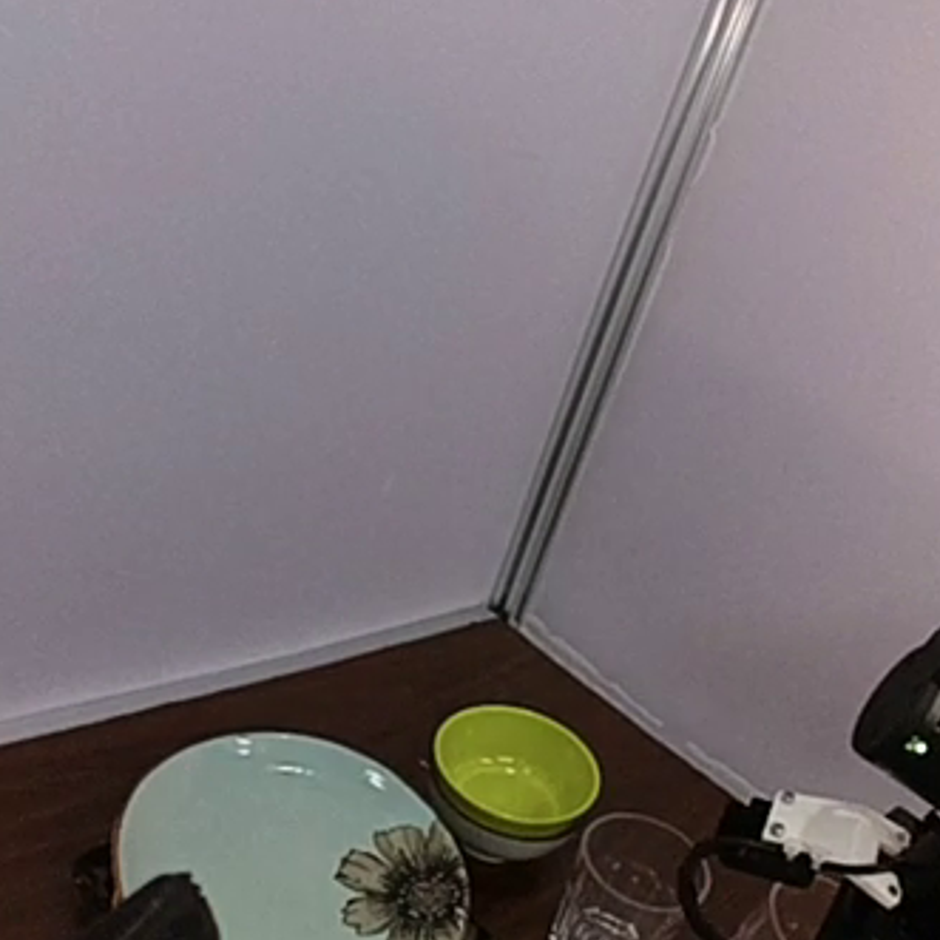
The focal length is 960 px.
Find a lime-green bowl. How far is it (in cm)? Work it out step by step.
Pixel: (518, 771)
Edges: (439, 733), (589, 808)
Size in the image = √((589 - 439)² + (808 - 733)²) = 168 px
Physical size ≈ 11.3 cm
Depth = focal length × physical size / size in the image = 960 × 11.3 / 168 = 64.6 cm
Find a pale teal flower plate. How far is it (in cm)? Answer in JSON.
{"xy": [333, 878], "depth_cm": 48.6}
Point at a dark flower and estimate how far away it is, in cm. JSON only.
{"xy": [416, 884], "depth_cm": 50.1}
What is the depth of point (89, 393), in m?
0.52
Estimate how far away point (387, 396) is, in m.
0.73
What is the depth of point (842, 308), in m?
0.77
